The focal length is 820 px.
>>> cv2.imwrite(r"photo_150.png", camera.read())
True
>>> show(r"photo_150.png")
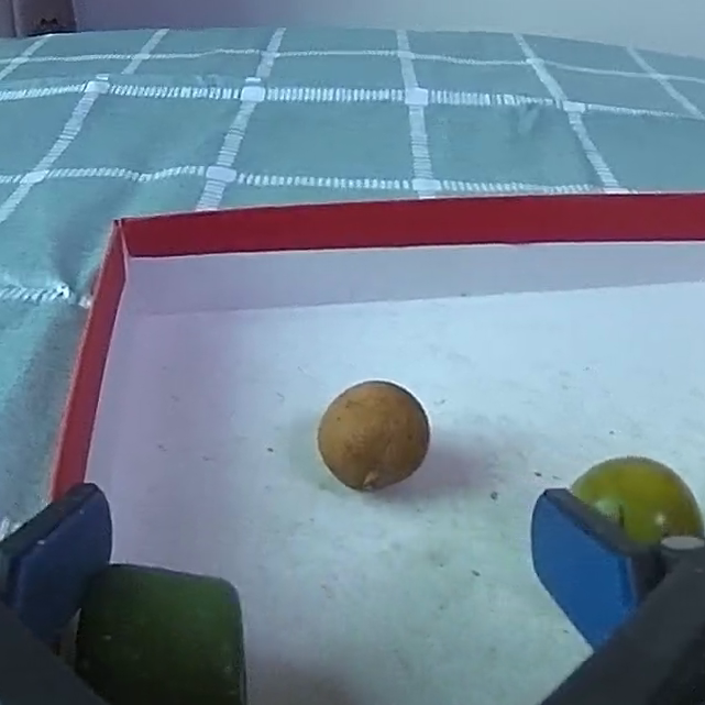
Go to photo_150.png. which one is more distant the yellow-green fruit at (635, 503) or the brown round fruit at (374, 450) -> The brown round fruit is farther.
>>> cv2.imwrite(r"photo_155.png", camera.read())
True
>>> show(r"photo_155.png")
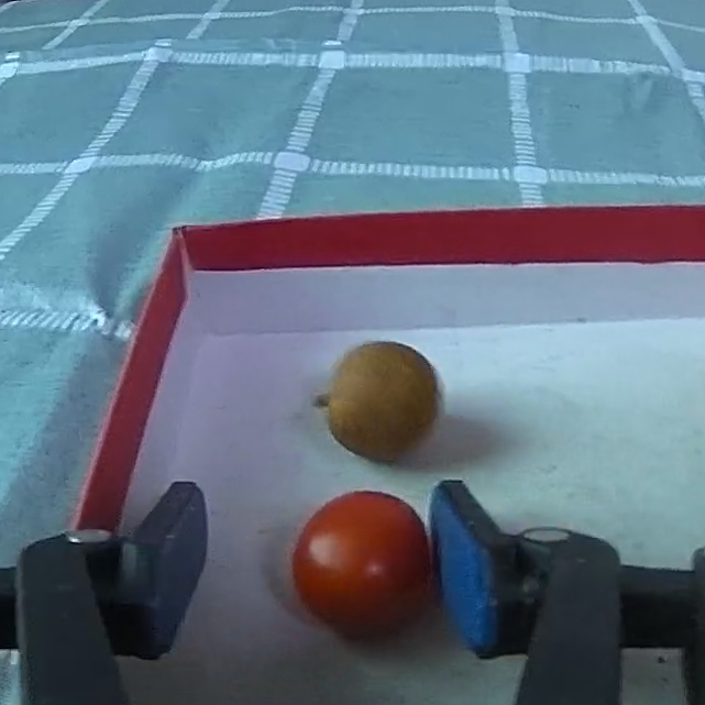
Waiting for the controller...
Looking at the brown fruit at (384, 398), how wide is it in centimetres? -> It's about 2.6 cm across.
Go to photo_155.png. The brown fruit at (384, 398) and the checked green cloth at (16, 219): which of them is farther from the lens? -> the checked green cloth
